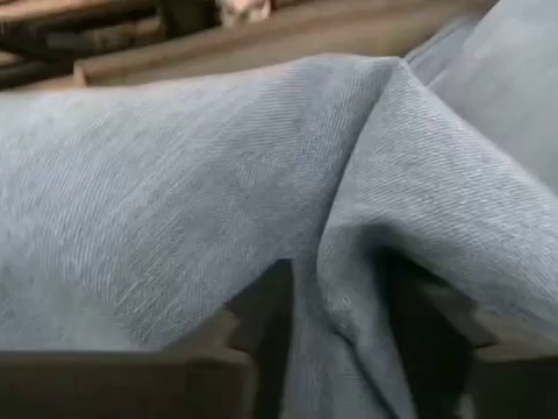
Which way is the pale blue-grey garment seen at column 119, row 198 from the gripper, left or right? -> left
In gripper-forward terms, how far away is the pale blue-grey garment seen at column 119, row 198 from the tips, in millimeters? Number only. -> 11
